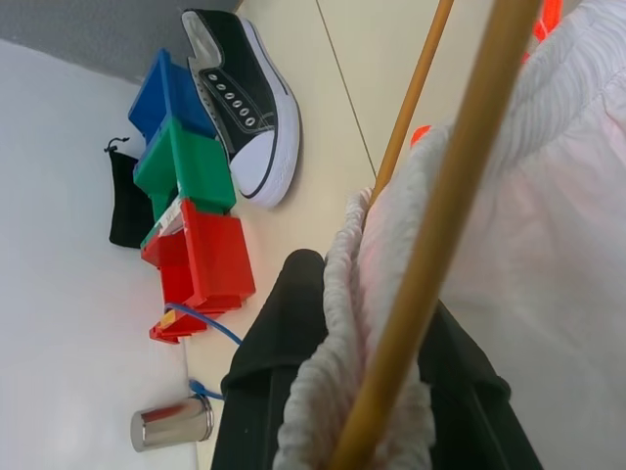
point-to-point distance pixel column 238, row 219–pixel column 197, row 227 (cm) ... 6.3
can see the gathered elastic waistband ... Yes
